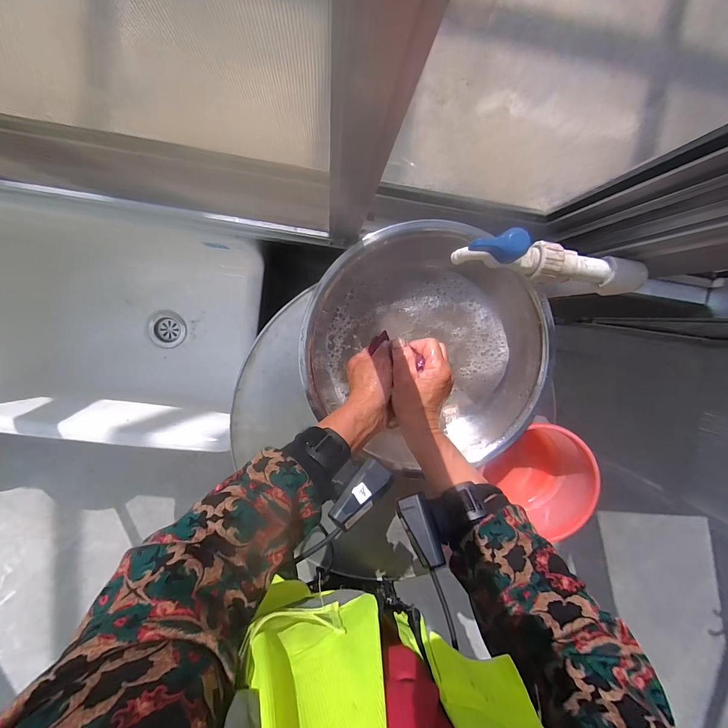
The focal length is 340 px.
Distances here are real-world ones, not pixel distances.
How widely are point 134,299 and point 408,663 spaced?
2.850 ft

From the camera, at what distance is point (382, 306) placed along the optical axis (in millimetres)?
494

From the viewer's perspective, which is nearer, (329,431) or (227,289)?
(329,431)

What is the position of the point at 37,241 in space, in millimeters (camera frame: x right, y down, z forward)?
(-631, -236, 653)

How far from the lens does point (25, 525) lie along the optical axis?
1.079 meters

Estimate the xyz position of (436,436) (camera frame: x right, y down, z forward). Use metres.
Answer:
(0.078, 0.078, 0.366)

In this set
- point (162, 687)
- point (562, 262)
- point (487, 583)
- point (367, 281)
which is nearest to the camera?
point (162, 687)

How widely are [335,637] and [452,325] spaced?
401 mm

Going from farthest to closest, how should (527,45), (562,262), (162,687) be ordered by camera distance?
1. (527,45)
2. (562,262)
3. (162,687)

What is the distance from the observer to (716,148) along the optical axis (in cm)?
24.2

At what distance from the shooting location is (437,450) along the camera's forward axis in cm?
35.8

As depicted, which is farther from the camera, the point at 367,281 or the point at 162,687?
the point at 367,281

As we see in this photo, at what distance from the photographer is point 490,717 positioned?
0.667 ft

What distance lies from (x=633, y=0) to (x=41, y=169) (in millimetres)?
1753

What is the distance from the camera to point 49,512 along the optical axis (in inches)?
42.61

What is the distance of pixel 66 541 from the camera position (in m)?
1.100

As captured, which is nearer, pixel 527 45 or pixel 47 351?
pixel 47 351

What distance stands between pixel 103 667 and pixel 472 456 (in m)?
0.425

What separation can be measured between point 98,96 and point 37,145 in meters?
1.033

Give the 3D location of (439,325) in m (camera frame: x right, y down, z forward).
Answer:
(0.113, -0.059, 0.509)

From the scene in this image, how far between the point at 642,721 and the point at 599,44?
1.730 m

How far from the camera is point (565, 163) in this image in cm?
116.9

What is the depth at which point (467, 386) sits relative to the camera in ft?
1.725
